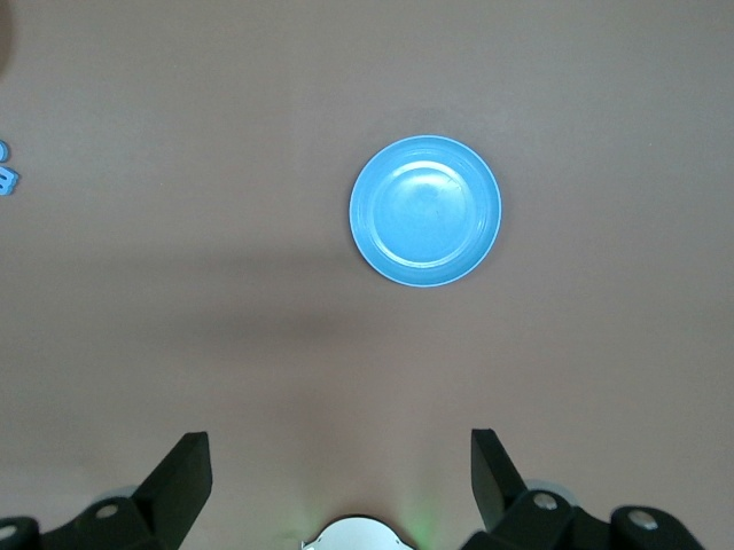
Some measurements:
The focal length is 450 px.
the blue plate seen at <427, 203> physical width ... 7.7 inches
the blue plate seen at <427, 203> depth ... 23.3 inches
